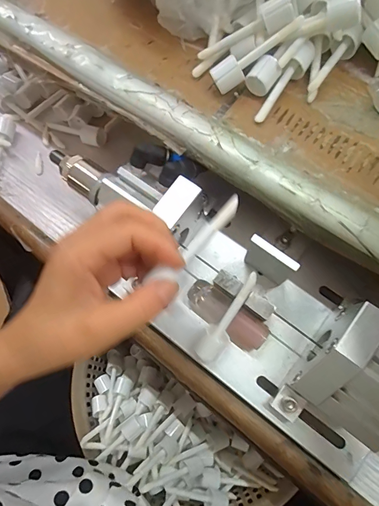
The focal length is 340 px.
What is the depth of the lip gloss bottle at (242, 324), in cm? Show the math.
Edge pixels: (190, 288), (263, 344)
True span: about 7.4 cm
Apparent span = sqrt((263 - 190)^2 + (344 - 288)^2) = 92 px
Distance = focal length * true span / apparent span = 340 * 7.4 / 92 = 27.3 cm
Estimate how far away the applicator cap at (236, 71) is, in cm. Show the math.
Edge pixels: (215, 84), (304, 19)
True span: about 8.4 cm
Apparent span = sqrt((304 - 215)^2 + (84 - 19)^2) = 110 px
Distance = focal length * true span / apparent span = 340 * 8.4 / 110 = 26.0 cm
